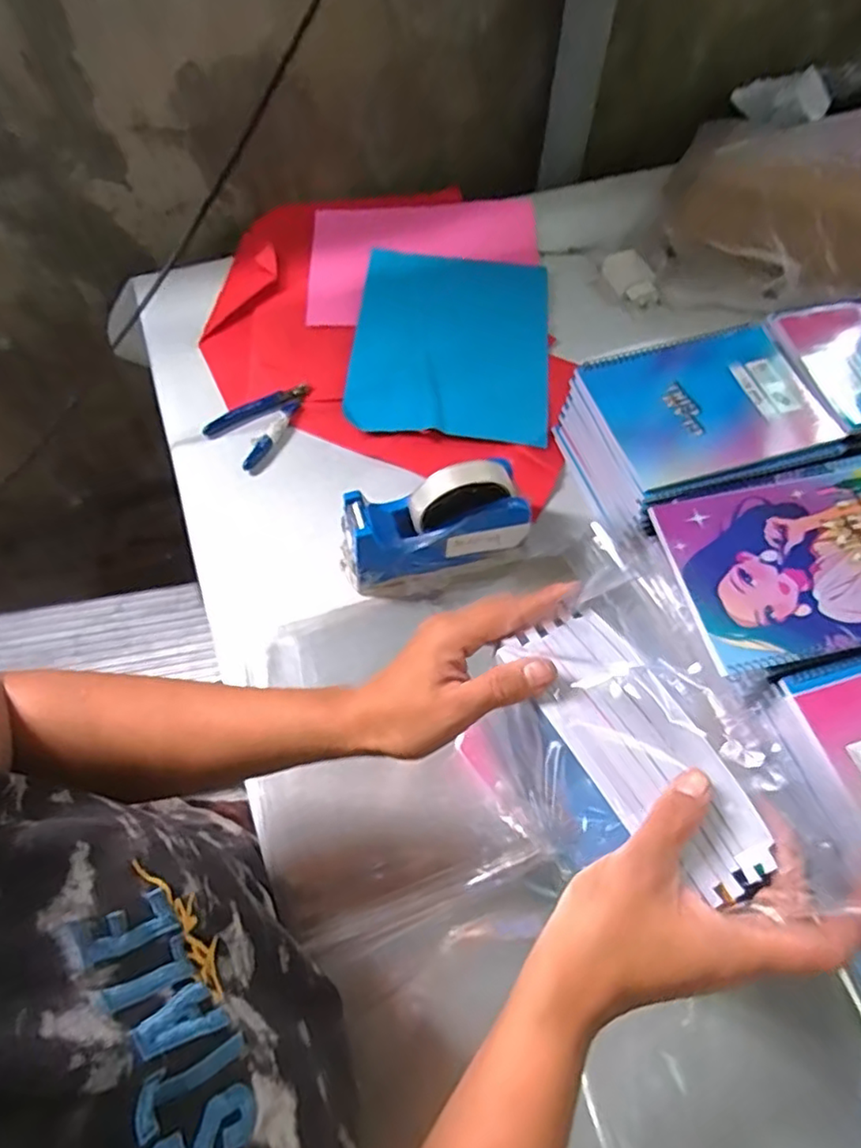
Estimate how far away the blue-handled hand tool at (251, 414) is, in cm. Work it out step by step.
Edges: (310, 387), (243, 469)
Physical span across the view ≈ 11.0 cm
Apparent span = √((310 − 243)² + (469 − 387)²) = 106 px
Focal length ≈ 630 px
Depth = focal length × physical span ÷ apparent span = 630 × 11.0 ÷ 106 = 65.4 cm
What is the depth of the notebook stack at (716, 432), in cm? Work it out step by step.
Edges: (570, 462), (798, 372)
Physical span across the view ≈ 23.5 cm
Apparent span = √((798 − 570)² + (462 − 372)²) = 245 px
Depth = focal length × physical span ÷ apparent span = 630 × 23.5 ÷ 245 = 60.4 cm
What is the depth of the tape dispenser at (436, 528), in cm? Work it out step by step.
Edges: (342, 555), (530, 505)
Physical span across the view ≈ 16.5 cm
Apparent span = √((530 − 342)² + (555 − 505)²) = 195 px
Depth = focal length × physical span ÷ apparent span = 630 × 16.5 ÷ 195 = 53.3 cm
